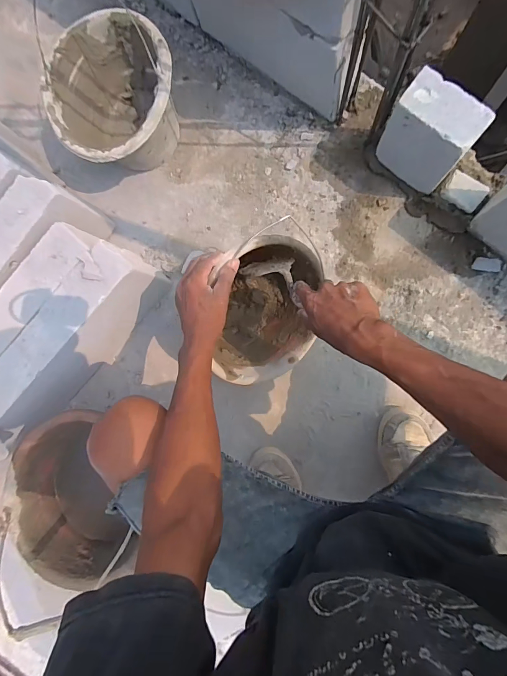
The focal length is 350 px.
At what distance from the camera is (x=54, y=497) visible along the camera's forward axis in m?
0.673

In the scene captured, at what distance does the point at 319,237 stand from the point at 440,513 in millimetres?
545

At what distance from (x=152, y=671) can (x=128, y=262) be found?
0.515 m

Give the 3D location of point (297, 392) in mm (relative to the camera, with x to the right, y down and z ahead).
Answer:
(96, 118, 747)

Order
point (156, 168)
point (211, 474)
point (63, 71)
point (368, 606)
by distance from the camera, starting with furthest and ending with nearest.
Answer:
point (156, 168) > point (63, 71) > point (211, 474) > point (368, 606)

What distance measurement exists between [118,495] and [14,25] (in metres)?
1.130

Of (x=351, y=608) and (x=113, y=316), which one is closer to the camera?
(x=351, y=608)

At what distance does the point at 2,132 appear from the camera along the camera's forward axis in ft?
2.364

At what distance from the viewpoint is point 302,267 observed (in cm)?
58.8

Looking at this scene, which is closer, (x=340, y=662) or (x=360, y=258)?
(x=340, y=662)

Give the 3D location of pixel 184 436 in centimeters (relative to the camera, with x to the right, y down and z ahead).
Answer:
(-7.6, 10.9, 37.9)

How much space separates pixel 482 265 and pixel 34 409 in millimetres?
948

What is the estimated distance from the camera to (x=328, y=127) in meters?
0.742

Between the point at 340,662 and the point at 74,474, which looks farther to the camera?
the point at 74,474

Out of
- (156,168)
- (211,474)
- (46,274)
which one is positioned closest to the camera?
(211,474)

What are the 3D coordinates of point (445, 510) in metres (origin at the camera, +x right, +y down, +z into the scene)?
(0.245, 0.220, 0.440)

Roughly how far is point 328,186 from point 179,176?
33.1 cm

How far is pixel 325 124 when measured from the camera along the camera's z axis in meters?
0.743

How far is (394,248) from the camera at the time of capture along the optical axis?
73.1 centimetres

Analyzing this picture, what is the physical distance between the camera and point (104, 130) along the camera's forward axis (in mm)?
765

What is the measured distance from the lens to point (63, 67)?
65.8cm

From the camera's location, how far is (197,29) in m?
0.774

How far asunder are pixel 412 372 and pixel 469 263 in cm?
49.1
